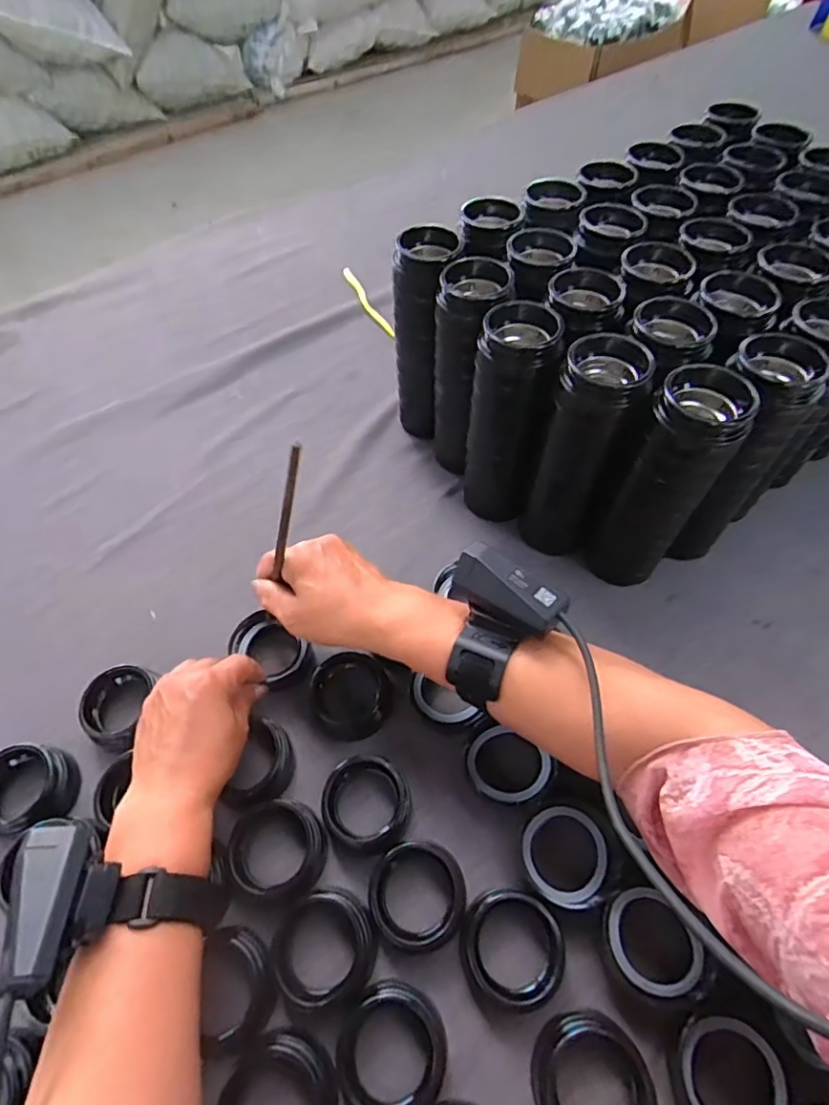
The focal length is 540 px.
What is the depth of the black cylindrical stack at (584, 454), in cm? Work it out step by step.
Edges: (626, 337), (527, 545)
Real size ≈ 19.7 cm
Size in pixels = √((626 - 527)² + (545 - 337)²) = 230 px
Depth = focal length · real size / size in pixels = 540 · 19.7 / 230 = 46.3 cm
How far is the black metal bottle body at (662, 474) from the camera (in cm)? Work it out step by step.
Edges: (724, 367), (616, 586)
Real size ≈ 19.9 cm
Size in pixels = √((724 - 616)² + (586 - 367)²) = 244 px
Depth = focal length · real size / size in pixels = 540 · 19.9 / 244 = 44.0 cm
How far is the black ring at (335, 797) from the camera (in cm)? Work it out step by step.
Edges: (367, 755), (367, 856)
Real size ≈ 7.6 cm
Size in pixels = 856 - 755 = 101 px
Depth = focal length · real size / size in pixels = 540 · 7.6 / 101 = 40.6 cm
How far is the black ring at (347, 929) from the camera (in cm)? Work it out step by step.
Edges: (324, 889), (324, 1012)
Real size ≈ 8.1 cm
Size in pixels = 1012 - 889 = 123 px
Depth = focal length · real size / size in pixels = 540 · 8.1 / 123 = 35.6 cm
